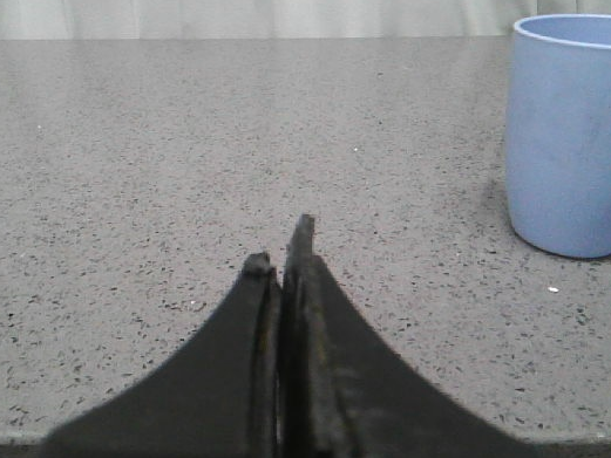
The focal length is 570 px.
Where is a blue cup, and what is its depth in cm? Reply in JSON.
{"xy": [583, 134], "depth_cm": 24.7}
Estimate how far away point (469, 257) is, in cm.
28.3
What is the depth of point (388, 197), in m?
0.342
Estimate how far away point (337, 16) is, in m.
0.761
